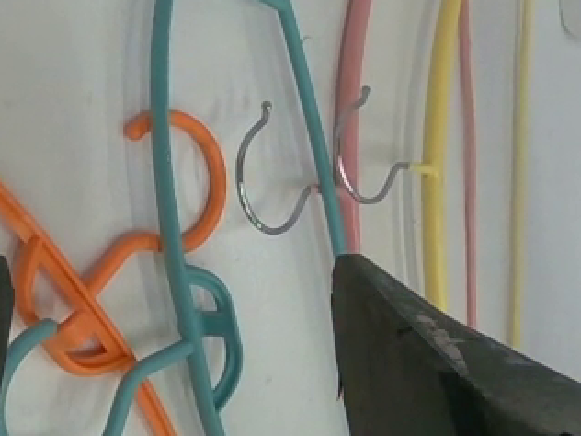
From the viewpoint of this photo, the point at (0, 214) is 27 cm away.
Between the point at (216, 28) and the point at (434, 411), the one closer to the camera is the point at (434, 411).
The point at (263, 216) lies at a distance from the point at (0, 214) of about 13 cm.
